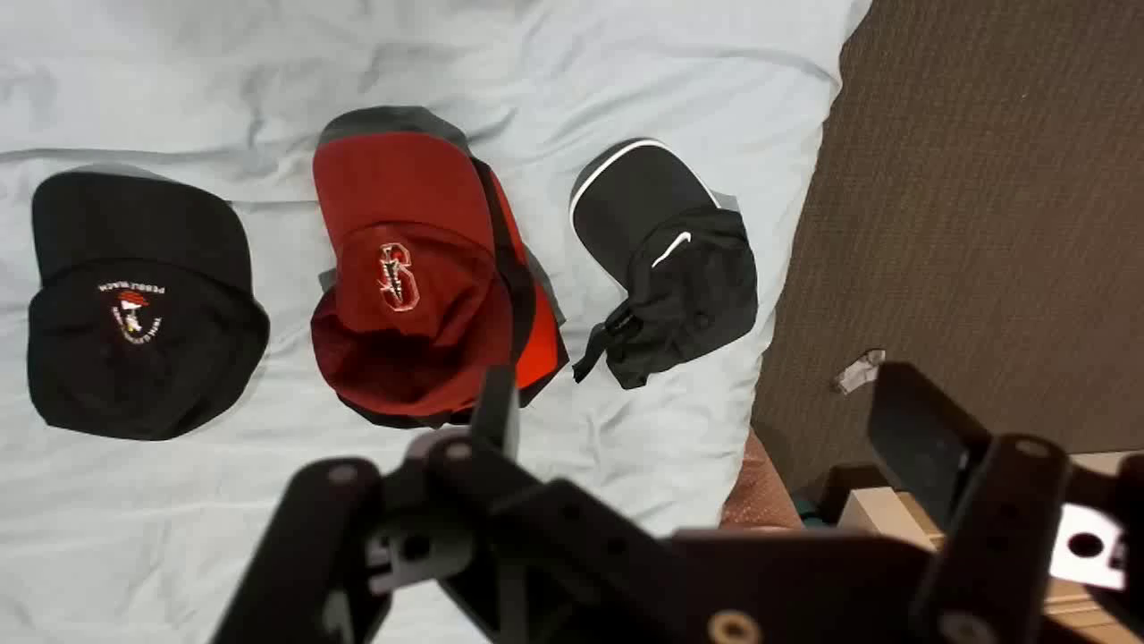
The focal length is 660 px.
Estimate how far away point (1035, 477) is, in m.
0.108
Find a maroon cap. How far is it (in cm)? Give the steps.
Position in the image: (411, 325)
Opposite edges: (412, 132), (412, 416)
Span in the image = 416 - 132 = 284 px
Physical span ≈ 22.9 cm
Distance from the camera = focal length · physical span / span in the image = 660 · 22.9 / 284 = 53.2 cm
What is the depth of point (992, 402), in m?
1.685
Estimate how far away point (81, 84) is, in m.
0.503
